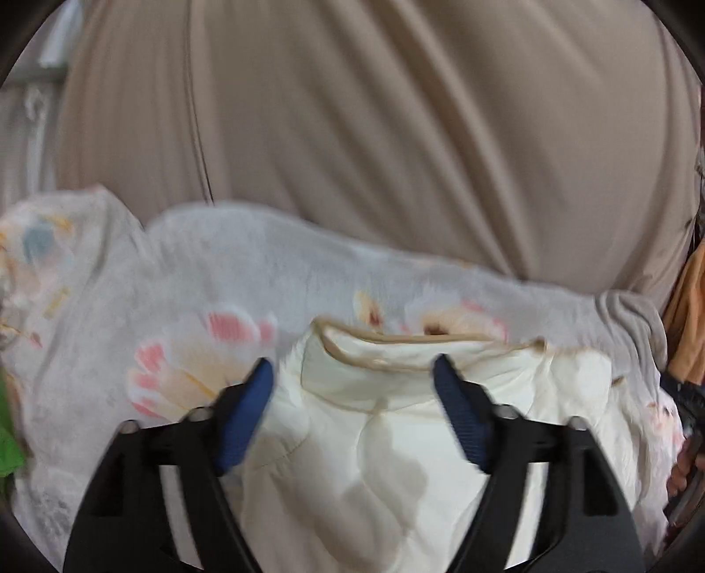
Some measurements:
If I'm looking through this camera, how far away is the spot at pixel (249, 225)?
About 38.9 cm
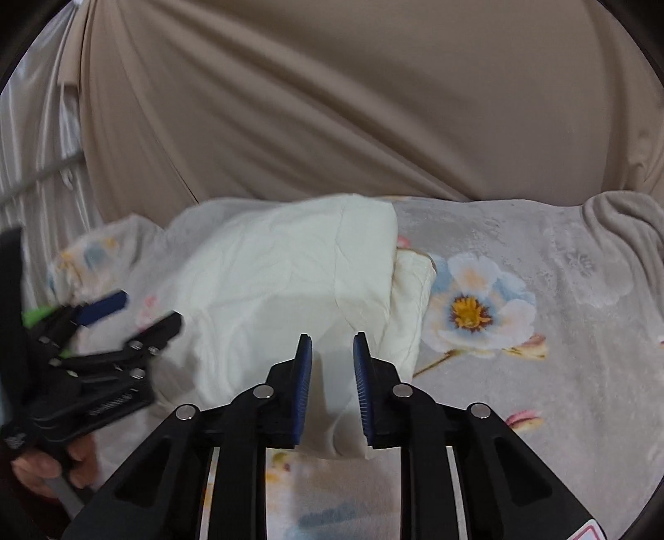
If I'm looking through this camera, how far away is the spot at pixel (374, 251)?
About 20.5 cm
